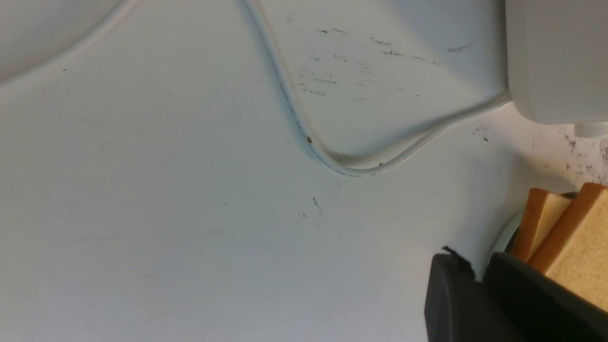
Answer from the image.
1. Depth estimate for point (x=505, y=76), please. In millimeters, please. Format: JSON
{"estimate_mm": 368}
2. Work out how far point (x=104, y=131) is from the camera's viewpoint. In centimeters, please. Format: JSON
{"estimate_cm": 26.3}
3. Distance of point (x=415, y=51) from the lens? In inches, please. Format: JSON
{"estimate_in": 13.2}
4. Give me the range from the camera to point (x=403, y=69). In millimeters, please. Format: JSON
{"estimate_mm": 332}
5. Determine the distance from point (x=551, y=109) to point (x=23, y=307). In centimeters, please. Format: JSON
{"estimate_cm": 37.5}
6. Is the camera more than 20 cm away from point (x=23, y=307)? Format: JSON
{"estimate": true}
